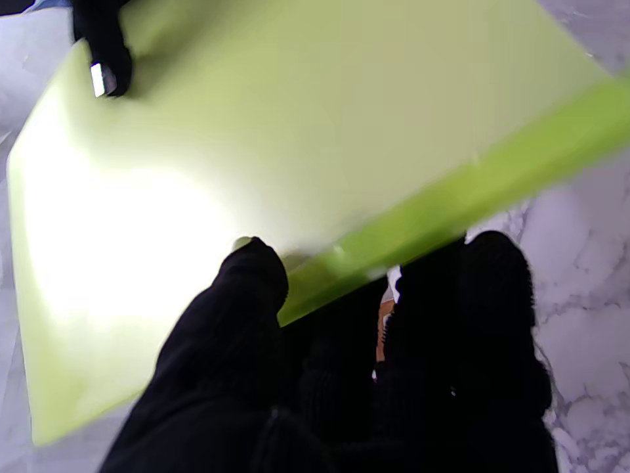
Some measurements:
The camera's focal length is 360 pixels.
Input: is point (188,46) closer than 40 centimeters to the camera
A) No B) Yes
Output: B
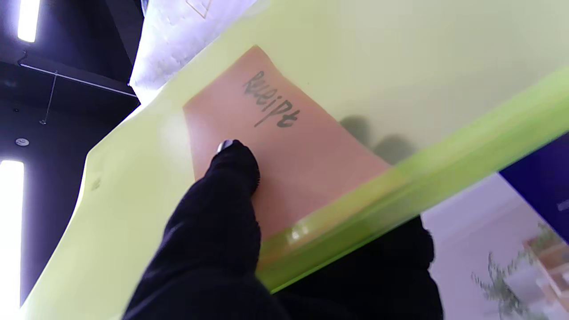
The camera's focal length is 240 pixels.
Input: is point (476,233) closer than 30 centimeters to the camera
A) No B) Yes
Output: A
